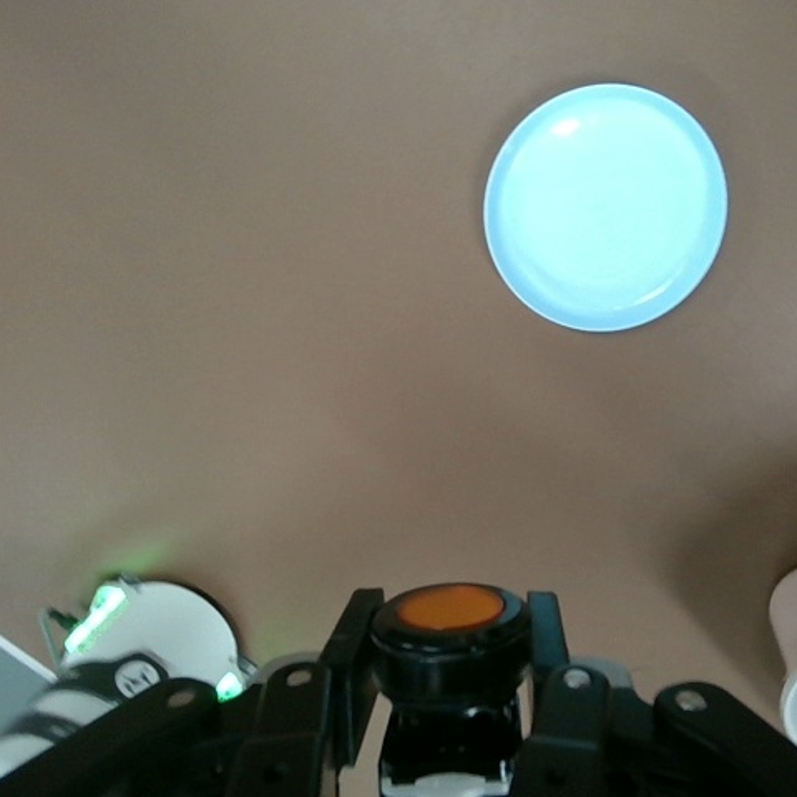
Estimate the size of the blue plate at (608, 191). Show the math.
True size: about 18.6 cm
Edges: (606, 85), (606, 331)
Size in the image = 331 - 85 = 246 px
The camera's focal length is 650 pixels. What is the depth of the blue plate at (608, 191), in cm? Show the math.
Distance = focal length * true size / size in the image = 650 * 18.6 / 246 = 49.1 cm
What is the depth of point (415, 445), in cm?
60.2
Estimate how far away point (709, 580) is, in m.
0.615
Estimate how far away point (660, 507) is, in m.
0.596
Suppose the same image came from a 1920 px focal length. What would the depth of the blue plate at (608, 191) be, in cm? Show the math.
Distance = focal length * true size / size in the image = 1920 * 18.6 / 246 = 145.2 cm
